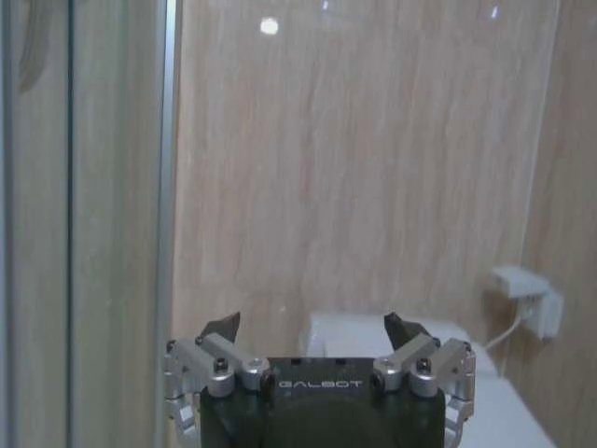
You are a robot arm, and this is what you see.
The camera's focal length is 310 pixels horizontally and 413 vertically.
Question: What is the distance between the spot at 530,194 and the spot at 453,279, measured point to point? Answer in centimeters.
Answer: 31.5 centimeters

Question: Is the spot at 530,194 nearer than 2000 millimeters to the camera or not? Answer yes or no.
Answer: Yes

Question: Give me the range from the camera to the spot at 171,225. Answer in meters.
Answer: 0.825 meters

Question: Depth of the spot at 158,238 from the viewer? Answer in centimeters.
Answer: 80.7 centimeters

